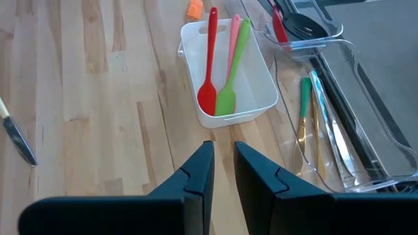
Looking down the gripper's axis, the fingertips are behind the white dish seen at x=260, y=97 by 30.2 cm.
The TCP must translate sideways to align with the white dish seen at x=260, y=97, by 9.0 cm right.
